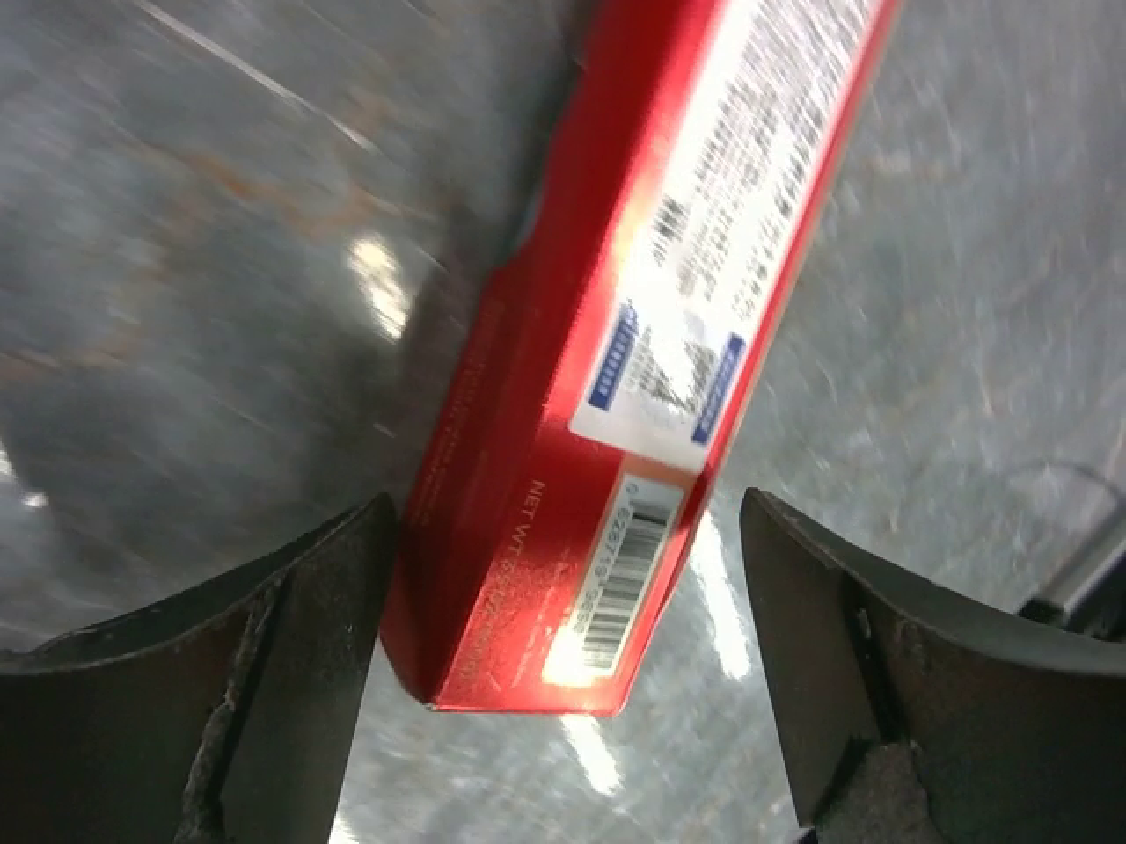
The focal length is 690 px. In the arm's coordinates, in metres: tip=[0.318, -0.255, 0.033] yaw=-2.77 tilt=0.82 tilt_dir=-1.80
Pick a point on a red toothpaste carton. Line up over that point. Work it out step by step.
Red toothpaste carton: at (620, 341)
Where the gripper would land: (565, 510)
Gap right in the picture ≈ 0.002 m
Gap up in the picture ≈ 0.038 m
Picture right, in the arm's axes = (cos(yaw), sin(yaw)) = (cos(-2.77), sin(-2.77)) = (-0.932, -0.363)
Picture up, in the arm's axes = (-sin(yaw), cos(yaw)) = (0.363, -0.932)
Move = gap right × picture right + gap up × picture up = 0.002 × (-0.932, -0.363) + 0.038 × (0.363, -0.932) = (0.012, -0.036) m
New position = tip + move = (0.318, -0.255) + (0.012, -0.036) = (0.330, -0.291) m
Length of the move = √(0.012² + (-0.036)²) = 0.038 m
Already lined up (within 0.02 m)? 0.038 ≥ 0.02, so no
